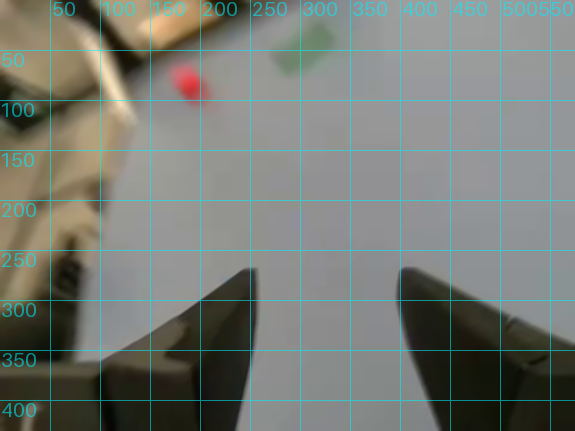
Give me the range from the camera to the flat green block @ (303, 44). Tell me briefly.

The estimated depth of the flat green block @ (303, 44) from the camera is 48.0 centimeters.

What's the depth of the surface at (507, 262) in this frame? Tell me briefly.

From the viewpoint of this photo, the surface at (507, 262) is 26.4 centimeters away.

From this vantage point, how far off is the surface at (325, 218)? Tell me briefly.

The camera is separated from the surface at (325, 218) by 34.4 centimeters.

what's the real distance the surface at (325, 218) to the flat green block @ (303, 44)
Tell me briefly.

distance from the surface at (325, 218) to the flat green block @ (303, 44) is roughly 25.4 centimeters

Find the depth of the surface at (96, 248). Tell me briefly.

The surface at (96, 248) sits 42.4 centimeters from the camera.

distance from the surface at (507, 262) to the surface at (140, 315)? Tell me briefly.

The surface at (507, 262) and the surface at (140, 315) are 30.9 centimeters apart.

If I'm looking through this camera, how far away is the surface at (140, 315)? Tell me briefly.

Looking through the camera, the surface at (140, 315) is about 35.7 centimeters away.

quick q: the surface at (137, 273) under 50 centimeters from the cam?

Yes.

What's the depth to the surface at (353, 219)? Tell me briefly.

The camera sees the surface at (353, 219) at a depth of 33.2 centimeters.

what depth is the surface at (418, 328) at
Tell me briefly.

The camera sees the surface at (418, 328) at a depth of 9.1 centimeters.

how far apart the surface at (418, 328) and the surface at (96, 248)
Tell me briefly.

Straight-line distance, the surface at (418, 328) to the surface at (96, 248): 41.1 centimeters.

